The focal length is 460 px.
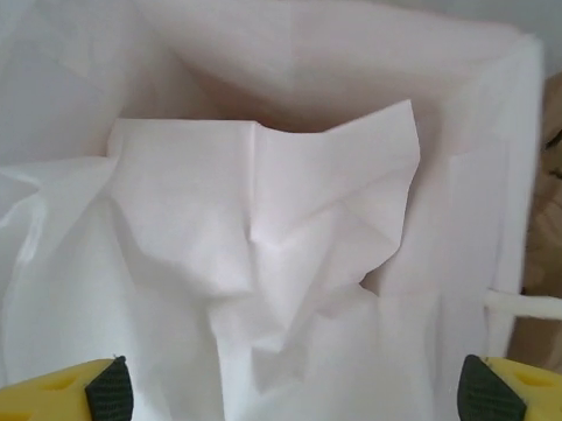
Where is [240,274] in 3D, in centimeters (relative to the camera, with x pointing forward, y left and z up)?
(17.3, 1.5, -2.4)

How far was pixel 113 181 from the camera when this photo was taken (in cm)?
16.3

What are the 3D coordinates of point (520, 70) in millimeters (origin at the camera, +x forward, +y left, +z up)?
(105, -56, 33)

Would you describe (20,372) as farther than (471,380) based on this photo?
Yes

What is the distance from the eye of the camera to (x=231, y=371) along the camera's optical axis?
0.539 ft

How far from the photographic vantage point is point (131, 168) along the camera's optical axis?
0.17m

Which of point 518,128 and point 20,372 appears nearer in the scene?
point 518,128

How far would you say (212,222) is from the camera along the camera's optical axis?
0.564 ft

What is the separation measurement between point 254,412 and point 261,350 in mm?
21

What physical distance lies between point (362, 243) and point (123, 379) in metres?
0.11

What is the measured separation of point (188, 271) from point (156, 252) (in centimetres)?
1.3

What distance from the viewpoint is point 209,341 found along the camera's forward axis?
0.555 ft

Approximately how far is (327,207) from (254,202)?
0.091 ft

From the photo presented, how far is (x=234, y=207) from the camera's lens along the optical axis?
0.17m

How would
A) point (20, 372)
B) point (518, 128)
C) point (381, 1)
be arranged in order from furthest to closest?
point (381, 1), point (20, 372), point (518, 128)

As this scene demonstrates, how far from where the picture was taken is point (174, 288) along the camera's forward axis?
0.551ft

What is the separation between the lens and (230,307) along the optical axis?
17.2cm

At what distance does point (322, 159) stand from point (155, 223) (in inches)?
2.56

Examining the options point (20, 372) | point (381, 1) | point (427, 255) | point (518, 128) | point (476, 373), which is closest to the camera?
point (476, 373)

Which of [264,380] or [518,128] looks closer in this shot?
[518,128]

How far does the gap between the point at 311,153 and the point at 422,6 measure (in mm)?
267

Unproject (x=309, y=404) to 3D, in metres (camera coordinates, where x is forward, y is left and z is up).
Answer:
(0.161, -0.010, -0.068)

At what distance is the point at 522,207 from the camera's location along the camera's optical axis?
0.11m
